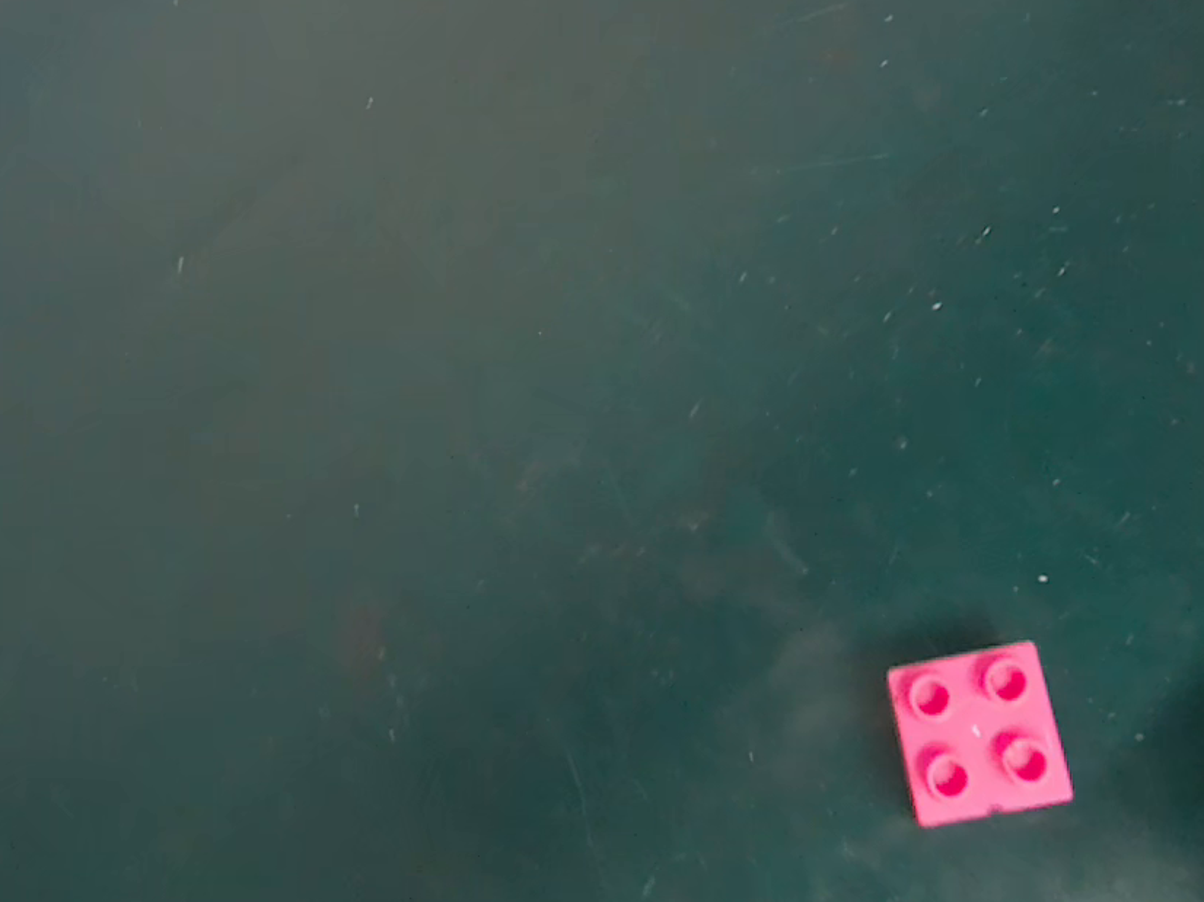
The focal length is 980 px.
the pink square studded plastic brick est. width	3.1 cm
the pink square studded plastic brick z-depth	20.5 cm
